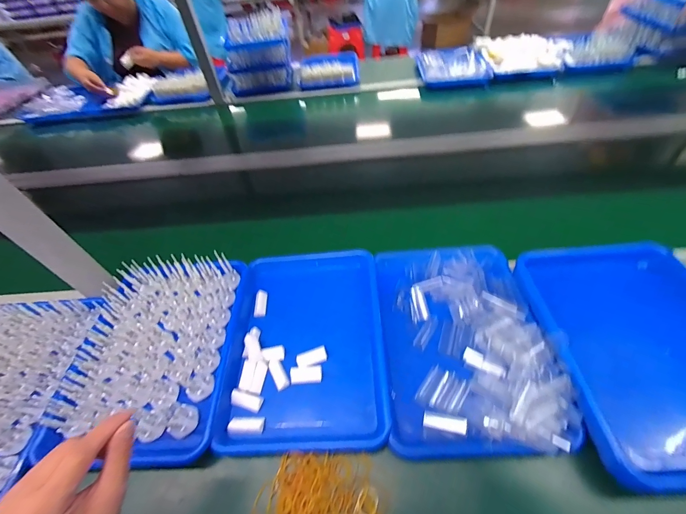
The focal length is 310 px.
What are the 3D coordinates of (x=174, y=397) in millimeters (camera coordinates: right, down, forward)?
(-250, 209, 459)

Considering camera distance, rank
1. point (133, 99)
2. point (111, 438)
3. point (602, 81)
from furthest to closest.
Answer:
point (133, 99) > point (602, 81) > point (111, 438)

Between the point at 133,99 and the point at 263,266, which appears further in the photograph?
the point at 133,99

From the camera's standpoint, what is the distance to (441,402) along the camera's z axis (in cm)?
43.0

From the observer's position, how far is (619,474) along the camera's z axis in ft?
1.14

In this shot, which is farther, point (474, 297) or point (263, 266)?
point (263, 266)

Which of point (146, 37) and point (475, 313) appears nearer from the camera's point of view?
point (475, 313)

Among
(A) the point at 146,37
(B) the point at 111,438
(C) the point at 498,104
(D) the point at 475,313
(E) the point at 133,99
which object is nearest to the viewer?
(B) the point at 111,438

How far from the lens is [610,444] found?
0.36 metres

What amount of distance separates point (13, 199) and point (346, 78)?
45.30 inches

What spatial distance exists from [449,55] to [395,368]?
136.6 centimetres

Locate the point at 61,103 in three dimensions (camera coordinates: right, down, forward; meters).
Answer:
(-1.230, -0.672, 1.353)

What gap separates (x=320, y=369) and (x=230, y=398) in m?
0.14

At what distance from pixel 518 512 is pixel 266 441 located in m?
0.35

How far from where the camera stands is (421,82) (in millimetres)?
1167

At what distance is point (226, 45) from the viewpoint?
3.920 feet

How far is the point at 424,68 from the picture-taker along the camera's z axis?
120.0cm

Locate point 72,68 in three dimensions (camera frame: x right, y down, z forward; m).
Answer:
(-1.230, -0.859, 1.409)

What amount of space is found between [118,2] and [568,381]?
1.98 m

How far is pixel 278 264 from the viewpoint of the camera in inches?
23.97

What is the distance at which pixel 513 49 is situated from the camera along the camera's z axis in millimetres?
1200

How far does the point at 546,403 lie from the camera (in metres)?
0.39

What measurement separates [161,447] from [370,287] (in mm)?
378
